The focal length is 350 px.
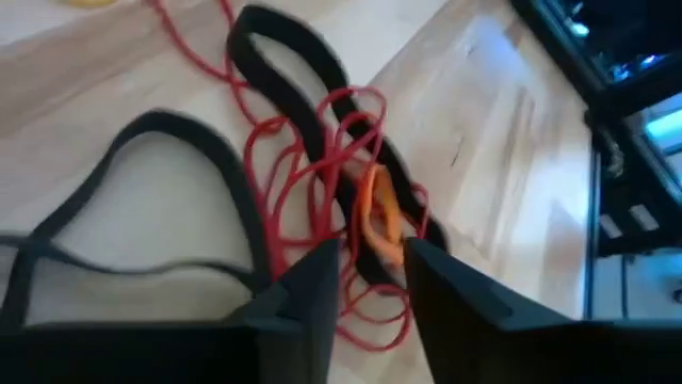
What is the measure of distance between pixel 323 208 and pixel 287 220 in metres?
0.017

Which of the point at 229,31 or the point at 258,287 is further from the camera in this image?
the point at 229,31

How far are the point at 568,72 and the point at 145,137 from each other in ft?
1.556

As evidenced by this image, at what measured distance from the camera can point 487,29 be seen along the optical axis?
34.8cm

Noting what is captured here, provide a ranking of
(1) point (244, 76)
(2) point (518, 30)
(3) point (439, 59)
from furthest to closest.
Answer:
1. (2) point (518, 30)
2. (3) point (439, 59)
3. (1) point (244, 76)

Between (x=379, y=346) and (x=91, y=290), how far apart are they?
0.356 feet

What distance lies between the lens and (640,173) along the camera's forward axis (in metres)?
0.443

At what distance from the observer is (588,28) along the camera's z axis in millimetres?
464

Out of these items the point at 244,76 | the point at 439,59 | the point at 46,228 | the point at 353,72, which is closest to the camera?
the point at 46,228

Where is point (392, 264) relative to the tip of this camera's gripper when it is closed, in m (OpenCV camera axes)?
(0.011, 0.010, 0.038)

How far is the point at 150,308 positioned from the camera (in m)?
0.107

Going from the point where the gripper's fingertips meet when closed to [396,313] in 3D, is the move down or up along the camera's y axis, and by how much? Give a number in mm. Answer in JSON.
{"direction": "down", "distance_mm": 36}

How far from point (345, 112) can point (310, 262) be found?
10.9cm

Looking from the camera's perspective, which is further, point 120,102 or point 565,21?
point 565,21

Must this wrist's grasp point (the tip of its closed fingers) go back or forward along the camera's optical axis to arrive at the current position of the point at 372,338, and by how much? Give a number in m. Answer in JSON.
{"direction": "forward", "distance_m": 0.038}

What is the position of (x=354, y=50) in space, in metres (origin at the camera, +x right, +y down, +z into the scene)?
(0.007, -0.088, 0.210)

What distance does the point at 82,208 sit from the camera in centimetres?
10.6

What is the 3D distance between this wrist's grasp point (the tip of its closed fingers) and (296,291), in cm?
4.5

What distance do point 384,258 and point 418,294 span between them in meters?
0.053

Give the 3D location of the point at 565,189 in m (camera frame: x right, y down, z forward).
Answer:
(0.206, -0.005, 0.318)

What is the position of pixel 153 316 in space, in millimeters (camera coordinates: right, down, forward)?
(-59, 38, 106)

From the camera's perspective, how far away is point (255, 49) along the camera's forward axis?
0.154 metres

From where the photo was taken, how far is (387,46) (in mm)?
233

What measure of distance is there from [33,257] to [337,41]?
17.5cm

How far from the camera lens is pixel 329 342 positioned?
8.6cm

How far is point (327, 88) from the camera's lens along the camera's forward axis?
0.182 metres

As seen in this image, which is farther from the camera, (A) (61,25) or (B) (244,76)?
(B) (244,76)
